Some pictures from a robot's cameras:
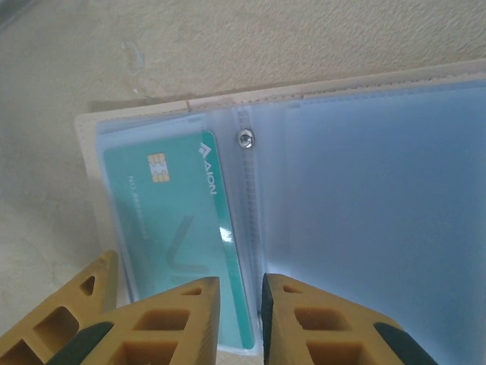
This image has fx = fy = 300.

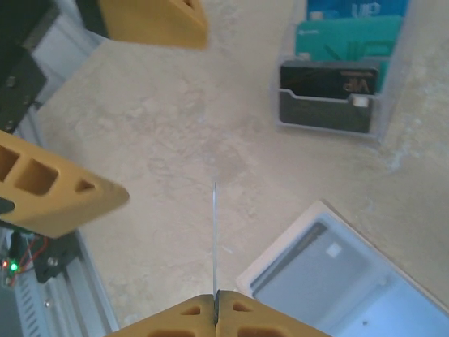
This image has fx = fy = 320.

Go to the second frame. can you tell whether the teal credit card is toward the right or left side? Right
